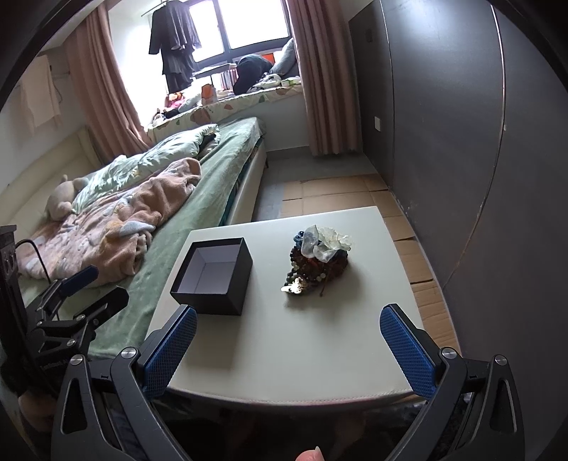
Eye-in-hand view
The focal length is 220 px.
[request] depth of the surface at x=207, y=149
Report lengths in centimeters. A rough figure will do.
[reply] Around 97 centimeters.
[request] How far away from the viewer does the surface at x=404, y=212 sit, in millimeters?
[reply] Close to 1062 millimeters.
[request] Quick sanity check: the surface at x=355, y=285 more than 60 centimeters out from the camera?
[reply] no
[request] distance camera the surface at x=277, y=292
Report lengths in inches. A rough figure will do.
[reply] I'd say 13 inches.
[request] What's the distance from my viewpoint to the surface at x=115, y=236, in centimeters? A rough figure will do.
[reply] The camera is 43 centimeters from the surface at x=115, y=236.
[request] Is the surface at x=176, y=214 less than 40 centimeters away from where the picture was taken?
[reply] no
